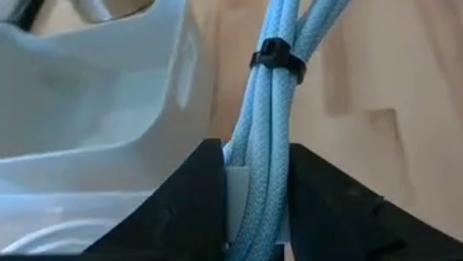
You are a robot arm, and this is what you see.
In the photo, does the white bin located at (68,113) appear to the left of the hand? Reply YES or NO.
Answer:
YES
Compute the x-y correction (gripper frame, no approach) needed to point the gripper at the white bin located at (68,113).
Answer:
Left: 0.136 m; down: 0.101 m
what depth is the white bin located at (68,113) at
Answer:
Approximately 0.386 m
